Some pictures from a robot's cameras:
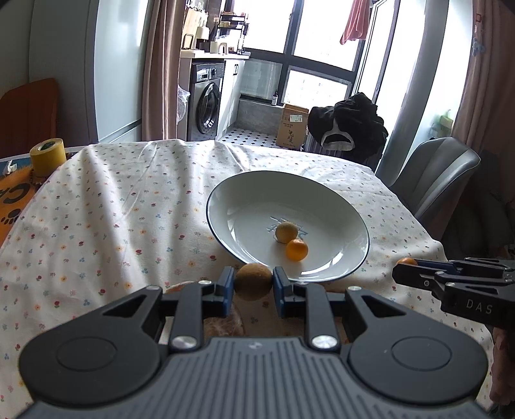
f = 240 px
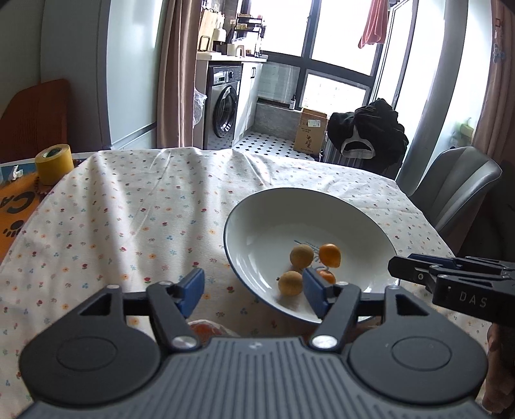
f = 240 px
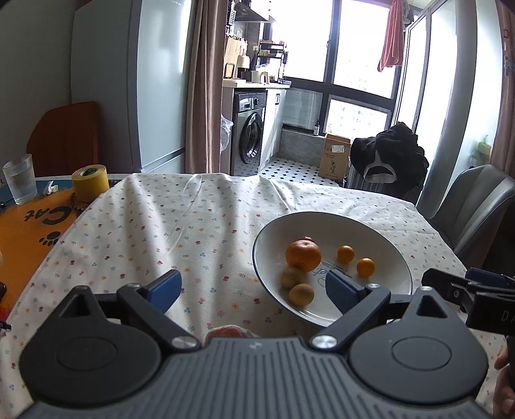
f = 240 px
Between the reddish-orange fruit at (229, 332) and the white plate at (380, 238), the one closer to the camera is the reddish-orange fruit.
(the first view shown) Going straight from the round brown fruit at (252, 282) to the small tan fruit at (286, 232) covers 16.3 cm.
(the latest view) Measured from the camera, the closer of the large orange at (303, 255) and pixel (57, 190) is the large orange at (303, 255).
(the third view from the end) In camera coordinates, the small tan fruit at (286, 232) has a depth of 28.7 cm.
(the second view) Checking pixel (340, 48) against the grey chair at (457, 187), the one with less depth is the grey chair at (457, 187).
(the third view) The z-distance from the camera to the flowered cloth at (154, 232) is 32.7 cm.
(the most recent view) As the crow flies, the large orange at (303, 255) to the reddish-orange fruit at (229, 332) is 12.6 cm.
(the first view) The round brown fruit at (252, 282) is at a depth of 13.0 cm.
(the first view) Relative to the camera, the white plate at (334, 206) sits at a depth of 34.5 cm.
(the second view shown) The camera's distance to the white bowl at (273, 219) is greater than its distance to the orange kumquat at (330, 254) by 5.8 cm.
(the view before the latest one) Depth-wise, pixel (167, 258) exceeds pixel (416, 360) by 20.7 cm.
